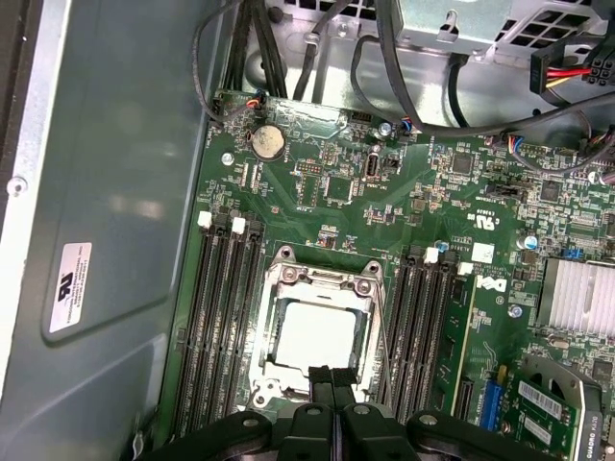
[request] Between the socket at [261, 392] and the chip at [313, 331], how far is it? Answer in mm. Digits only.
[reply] 51
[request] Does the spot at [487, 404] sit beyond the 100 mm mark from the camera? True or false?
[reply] true
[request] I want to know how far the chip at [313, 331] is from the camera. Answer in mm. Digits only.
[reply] 230
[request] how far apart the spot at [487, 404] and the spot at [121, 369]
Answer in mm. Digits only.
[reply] 213
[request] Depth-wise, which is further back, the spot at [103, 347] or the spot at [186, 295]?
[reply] spot at [186, 295]
